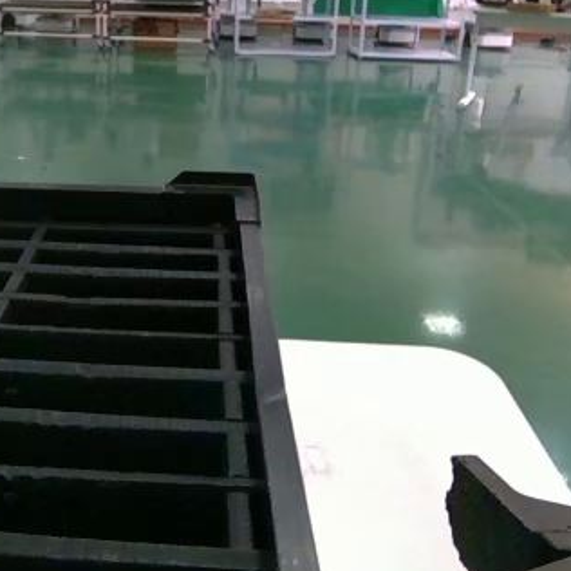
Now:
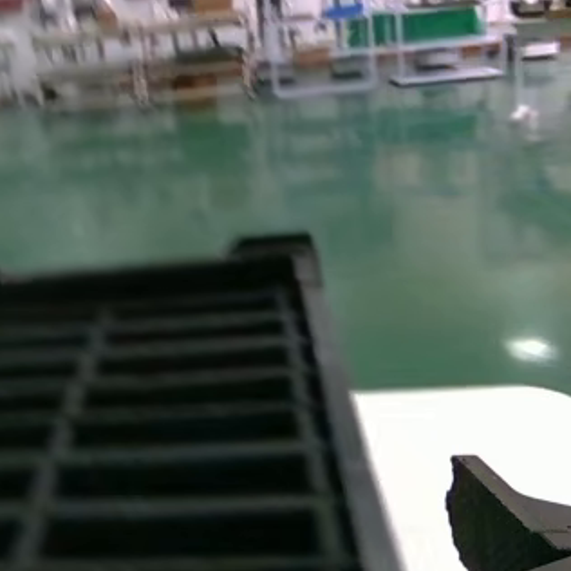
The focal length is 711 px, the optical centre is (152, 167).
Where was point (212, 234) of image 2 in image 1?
[156, 176]
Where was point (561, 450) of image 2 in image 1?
[464, 410]
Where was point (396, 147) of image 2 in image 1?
[346, 117]
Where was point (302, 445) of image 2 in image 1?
[222, 374]
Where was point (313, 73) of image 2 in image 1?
[275, 34]
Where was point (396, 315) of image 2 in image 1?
[323, 278]
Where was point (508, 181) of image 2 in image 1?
[447, 163]
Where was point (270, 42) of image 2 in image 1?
out of view
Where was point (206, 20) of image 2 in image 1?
out of view
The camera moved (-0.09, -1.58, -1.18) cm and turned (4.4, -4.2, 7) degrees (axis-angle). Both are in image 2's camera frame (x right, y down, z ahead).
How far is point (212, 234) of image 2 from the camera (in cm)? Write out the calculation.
Match in image 1: (156, 176)
Lens distortion: small
Corrected for the turn = (156, 176) rotated by (-4.4, 4.2, -7) degrees = (213, 227)
Shift in y = 227 - 234 = -7 px, too small to triangulate
Depth ≈ 331.8 cm
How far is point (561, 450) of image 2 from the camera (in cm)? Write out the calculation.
Match in image 1: (464, 410)
Lens distortion: too large to triangulate
Depth ≈ 54.3 cm
